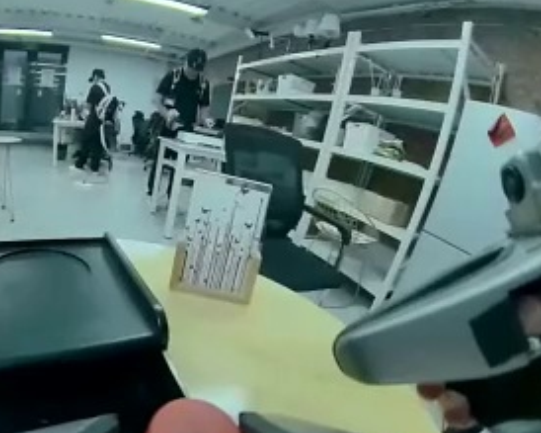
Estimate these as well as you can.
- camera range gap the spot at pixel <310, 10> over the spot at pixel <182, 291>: 3.4 metres.
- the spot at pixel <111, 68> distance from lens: 5.1 metres.
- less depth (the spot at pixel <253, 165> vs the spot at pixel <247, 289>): The spot at pixel <247, 289>.
